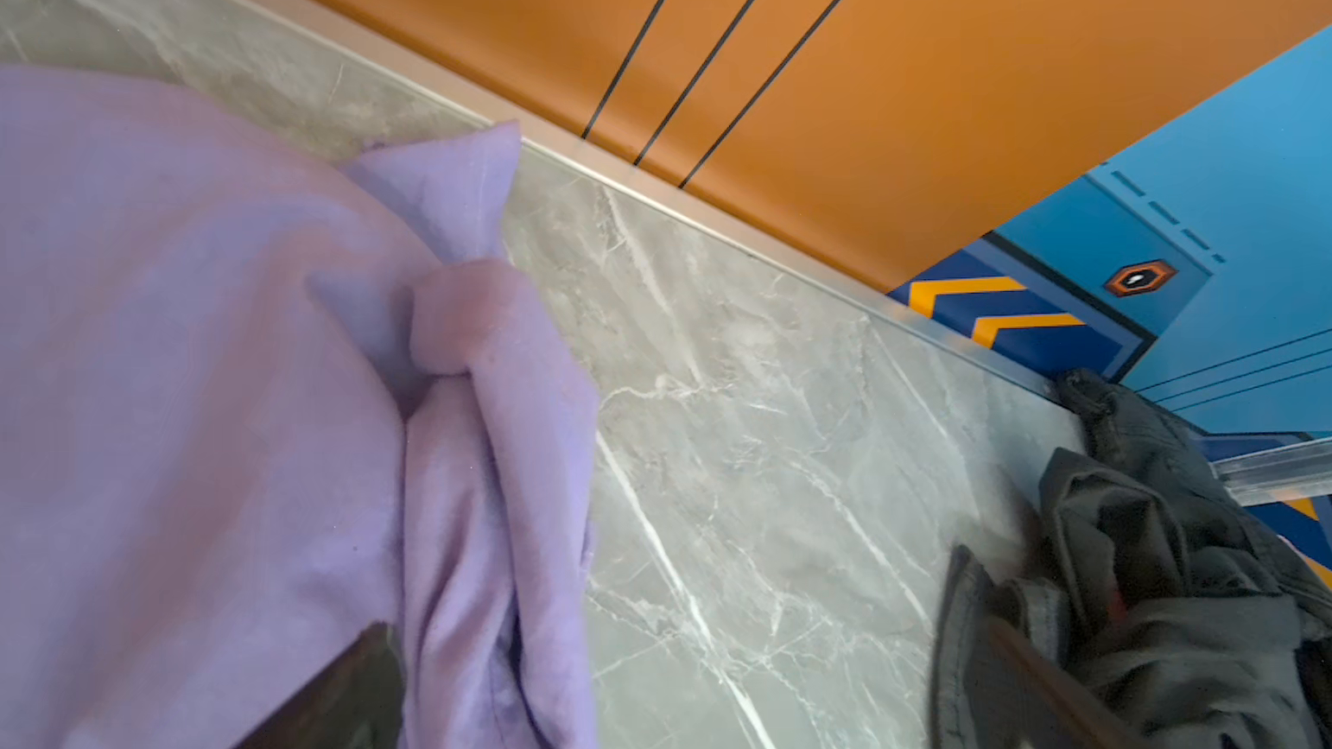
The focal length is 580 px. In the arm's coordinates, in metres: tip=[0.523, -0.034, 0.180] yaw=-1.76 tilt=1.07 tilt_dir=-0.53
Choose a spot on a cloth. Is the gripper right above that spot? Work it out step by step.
Cloth: pixel (151, 400)
Where the gripper would land: (501, 668)
Gap right in the image ≈ -0.106 m
Gap up in the image ≈ 0.065 m
Image right, in the arm's axes = (cos(yaw), sin(yaw)) = (cos(-1.76), sin(-1.76)) = (-0.188, -0.982)
Image up, in the arm's axes = (-sin(yaw), cos(yaw)) = (0.982, -0.188)
Move = gap right · image right + gap up · image up = -0.106 · (-0.188, -0.982) + 0.065 · (0.982, -0.188) = (0.084, 0.092) m
Goal = tip + move = (0.523, -0.034) + (0.084, 0.092) = (0.607, 0.058) m
Distance to move = √(0.084² + 0.092²) = 0.125 m
Lined up (within 0.02 m)? 0.125 ≥ 0.02, so no
